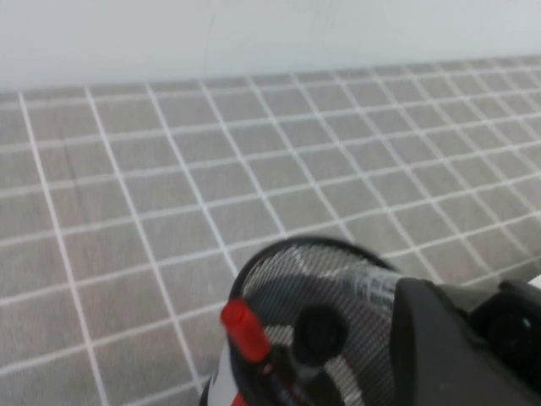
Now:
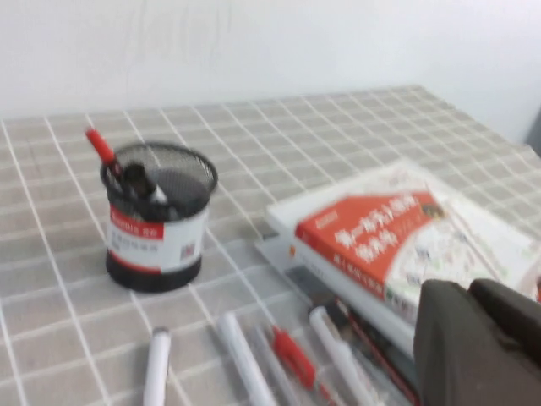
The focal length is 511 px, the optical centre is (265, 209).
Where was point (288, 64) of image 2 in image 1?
[428, 17]
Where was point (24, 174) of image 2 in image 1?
[58, 212]
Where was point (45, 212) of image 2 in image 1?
[94, 300]
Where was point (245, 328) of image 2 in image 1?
out of view
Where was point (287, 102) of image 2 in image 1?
[417, 73]
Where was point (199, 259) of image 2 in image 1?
out of view
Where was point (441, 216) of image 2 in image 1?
out of view
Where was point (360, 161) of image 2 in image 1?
[534, 191]
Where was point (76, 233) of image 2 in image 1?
[148, 349]
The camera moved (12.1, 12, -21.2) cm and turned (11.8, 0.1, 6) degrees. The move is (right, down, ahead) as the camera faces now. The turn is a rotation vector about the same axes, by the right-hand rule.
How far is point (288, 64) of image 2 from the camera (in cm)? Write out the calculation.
Same point in image 1: (428, 17)
Lens distortion: small
Without the rotation = (428, 17) rotated by (-11.8, -0.1, -6) degrees = (404, 115)
Shift in x = 404 - 288 = 116 px
Pixels from centre = 404 - 265 = 139 px
Depth = (focal length · move right - pixels from centre · move ahead) / shift = (511 · 12.1 - 139 · (-21.2)) / 116 = (6183.1 - (-2946.8)) / 116 = 9129.9 / 116 = 78.7 cm
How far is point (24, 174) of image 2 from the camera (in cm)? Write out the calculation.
Same point in image 1: (58, 212)
Lens distortion: small
Without the rotation = (58, 212) rotated by (-11.8, -0.1, -6) degrees = (58, 341)
Shift in y = 341 - 174 = 167 px
Pixels from centre = 341 - 209 = 132 px
Depth = (focal length · move down - pixels from centre · move ahead) / shift = (511 · 12 - 132 · (-21.2)) / 167 = (6132 - (-2798.4)) / 167 = 8930.4 / 167 = 53.5 cm
